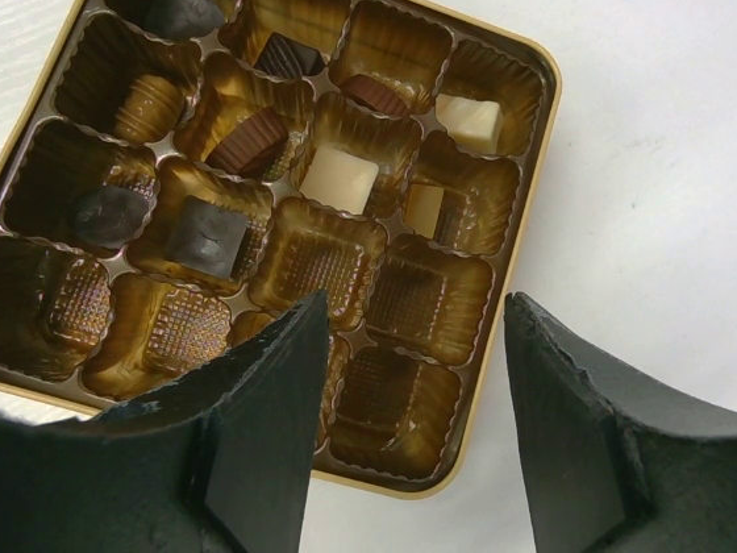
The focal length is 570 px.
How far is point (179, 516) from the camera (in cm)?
6.0
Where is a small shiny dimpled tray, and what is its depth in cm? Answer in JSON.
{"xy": [278, 144], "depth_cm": 23.1}
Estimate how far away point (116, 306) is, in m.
0.197
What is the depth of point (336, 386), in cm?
23.5
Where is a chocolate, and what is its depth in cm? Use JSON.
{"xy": [363, 88], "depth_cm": 23.8}
